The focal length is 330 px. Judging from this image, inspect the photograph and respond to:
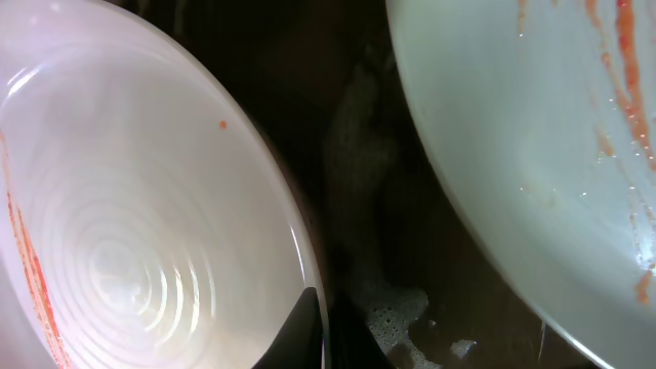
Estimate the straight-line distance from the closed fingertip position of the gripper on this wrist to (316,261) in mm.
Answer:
12

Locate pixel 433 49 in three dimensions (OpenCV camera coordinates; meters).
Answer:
(0.026, -0.032, 0.080)

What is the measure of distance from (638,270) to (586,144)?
0.031 m

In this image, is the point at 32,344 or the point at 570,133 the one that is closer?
the point at 570,133

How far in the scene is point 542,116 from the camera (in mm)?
74

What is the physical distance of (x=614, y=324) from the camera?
7.7cm

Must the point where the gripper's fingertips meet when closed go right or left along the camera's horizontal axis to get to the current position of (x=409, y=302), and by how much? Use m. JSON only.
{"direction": "right", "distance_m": 0.024}

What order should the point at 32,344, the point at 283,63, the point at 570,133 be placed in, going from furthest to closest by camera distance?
the point at 32,344
the point at 283,63
the point at 570,133

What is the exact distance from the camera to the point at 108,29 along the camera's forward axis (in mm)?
110

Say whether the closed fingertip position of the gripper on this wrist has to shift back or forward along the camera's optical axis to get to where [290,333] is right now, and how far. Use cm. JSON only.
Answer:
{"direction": "back", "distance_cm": 2.8}

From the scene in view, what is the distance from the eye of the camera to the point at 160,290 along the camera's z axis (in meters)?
0.122

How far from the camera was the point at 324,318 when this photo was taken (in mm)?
91

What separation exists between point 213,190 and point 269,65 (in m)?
0.043

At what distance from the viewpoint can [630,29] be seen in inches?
2.64

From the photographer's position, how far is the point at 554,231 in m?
0.078

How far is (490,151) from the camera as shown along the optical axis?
8.0 cm

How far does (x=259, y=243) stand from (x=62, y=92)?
9.6 centimetres

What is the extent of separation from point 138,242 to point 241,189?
5.1cm

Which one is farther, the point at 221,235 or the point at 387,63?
the point at 221,235

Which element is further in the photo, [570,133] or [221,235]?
[221,235]

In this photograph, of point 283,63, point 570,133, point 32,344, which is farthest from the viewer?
point 32,344

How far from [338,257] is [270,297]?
28 mm

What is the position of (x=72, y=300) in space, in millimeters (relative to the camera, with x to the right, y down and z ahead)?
(-108, 50, 141)

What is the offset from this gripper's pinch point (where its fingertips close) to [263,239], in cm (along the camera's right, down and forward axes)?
(-1.9, -1.7, 0.8)

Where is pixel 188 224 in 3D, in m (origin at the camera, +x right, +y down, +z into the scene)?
(-0.046, 0.014, 0.112)

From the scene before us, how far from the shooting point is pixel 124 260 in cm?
12.6

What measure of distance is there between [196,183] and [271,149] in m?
0.030
